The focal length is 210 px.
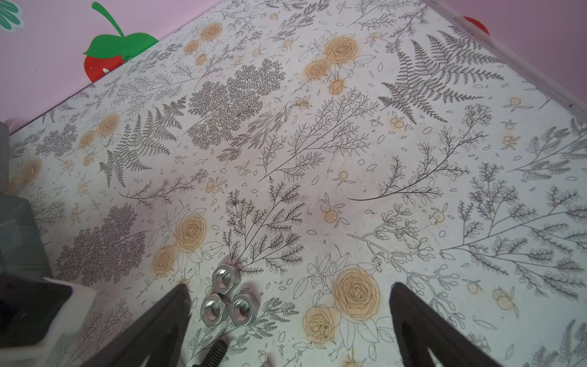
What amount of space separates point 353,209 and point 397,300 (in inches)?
4.64

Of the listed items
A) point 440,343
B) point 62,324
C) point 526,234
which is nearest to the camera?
point 440,343

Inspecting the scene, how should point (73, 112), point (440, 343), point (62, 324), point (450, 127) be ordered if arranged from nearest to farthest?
point (440, 343), point (62, 324), point (450, 127), point (73, 112)

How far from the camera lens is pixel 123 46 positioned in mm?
384

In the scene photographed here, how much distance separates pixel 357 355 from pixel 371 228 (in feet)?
0.317

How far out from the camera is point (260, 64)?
0.970 feet

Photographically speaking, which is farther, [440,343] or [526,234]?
[526,234]

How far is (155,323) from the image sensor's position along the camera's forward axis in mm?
73

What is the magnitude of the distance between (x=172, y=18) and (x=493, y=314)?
576 millimetres

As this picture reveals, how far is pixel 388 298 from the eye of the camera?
0.175m

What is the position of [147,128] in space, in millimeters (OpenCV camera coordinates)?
(-212, -71, 306)

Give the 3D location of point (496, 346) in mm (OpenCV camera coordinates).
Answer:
(152, 114, 151)

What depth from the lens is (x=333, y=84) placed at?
0.256 meters

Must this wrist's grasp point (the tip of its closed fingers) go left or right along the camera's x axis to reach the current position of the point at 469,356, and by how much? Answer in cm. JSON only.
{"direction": "right", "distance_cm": 5.0}

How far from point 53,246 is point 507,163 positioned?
1.745ft

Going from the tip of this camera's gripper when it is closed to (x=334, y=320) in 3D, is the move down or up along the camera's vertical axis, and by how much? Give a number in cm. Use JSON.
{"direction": "down", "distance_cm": 6.3}

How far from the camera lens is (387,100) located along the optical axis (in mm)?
233

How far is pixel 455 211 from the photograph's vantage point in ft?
0.602

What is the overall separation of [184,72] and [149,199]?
7.61 inches

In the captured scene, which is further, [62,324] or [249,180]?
[249,180]

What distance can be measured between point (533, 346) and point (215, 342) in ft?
0.805

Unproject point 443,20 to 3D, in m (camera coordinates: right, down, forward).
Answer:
(0.187, -0.181, 0.250)

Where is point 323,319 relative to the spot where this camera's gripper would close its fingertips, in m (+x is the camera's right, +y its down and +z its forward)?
(0.029, 0.063, 0.085)

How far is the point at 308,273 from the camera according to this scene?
195mm

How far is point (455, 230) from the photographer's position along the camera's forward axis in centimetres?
17.9

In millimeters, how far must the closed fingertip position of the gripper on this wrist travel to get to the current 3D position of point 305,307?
109
